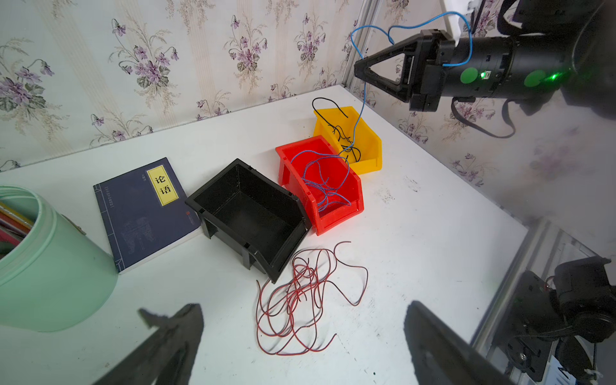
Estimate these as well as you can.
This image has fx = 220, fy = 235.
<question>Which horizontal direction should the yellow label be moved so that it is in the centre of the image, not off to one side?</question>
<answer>right</answer>
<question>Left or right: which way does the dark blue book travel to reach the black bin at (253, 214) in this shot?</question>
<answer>right</answer>
